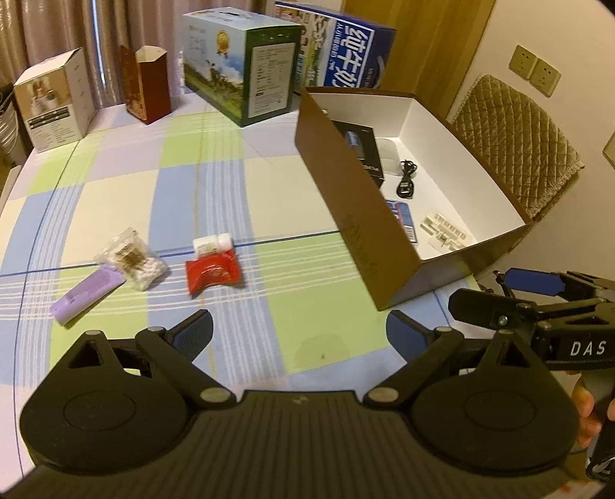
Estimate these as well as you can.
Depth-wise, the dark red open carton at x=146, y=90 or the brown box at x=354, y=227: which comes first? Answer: brown box
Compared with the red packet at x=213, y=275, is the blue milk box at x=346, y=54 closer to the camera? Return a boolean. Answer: False
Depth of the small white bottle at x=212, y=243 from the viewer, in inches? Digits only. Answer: 13.4
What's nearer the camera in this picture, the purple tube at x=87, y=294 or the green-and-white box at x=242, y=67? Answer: purple tube
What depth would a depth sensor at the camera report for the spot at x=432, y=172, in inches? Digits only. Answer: 19.9
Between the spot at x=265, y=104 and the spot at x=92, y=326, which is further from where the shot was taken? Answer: spot at x=265, y=104
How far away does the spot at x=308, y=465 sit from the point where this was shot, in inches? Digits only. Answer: 1.6
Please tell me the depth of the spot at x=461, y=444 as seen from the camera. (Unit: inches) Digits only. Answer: 1.6
